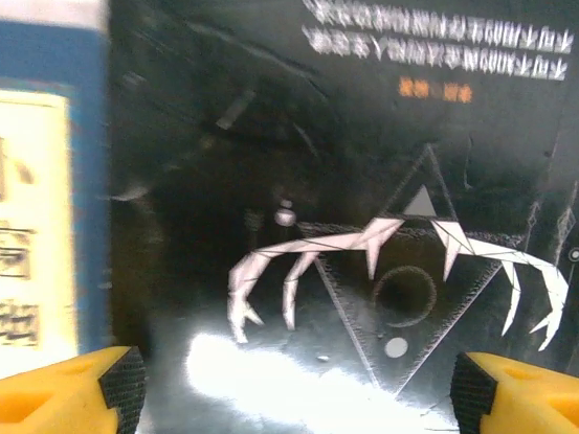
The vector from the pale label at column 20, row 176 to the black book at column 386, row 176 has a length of 85 mm.
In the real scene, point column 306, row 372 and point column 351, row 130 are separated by 63 mm, point to point.
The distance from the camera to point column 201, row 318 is 101 mm.
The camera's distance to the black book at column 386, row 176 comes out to 97 mm.
